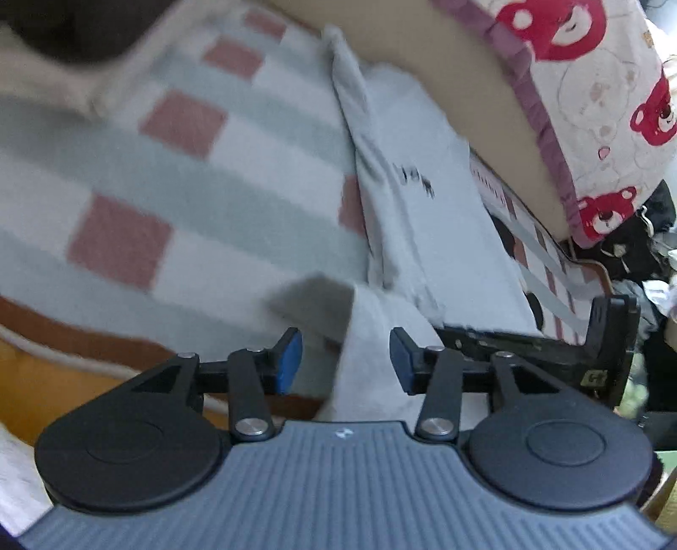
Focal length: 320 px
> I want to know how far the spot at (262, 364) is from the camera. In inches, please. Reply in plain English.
From the viewpoint of this photo, the spot at (262, 364) is 3.9 in away.
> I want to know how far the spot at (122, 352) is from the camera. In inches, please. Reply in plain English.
From the viewpoint of this photo, the spot at (122, 352) is 5.6 in away.
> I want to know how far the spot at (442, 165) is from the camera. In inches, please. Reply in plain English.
From the viewpoint of this photo, the spot at (442, 165) is 18.1 in away.
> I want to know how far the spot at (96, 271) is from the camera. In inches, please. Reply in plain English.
From the viewpoint of this photo, the spot at (96, 271) is 5.8 in away.
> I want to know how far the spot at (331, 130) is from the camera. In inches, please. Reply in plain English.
From the viewpoint of this photo, the spot at (331, 130) is 13.0 in away.
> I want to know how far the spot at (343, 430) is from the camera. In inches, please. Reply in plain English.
From the viewpoint of this photo, the spot at (343, 430) is 2.4 in away.
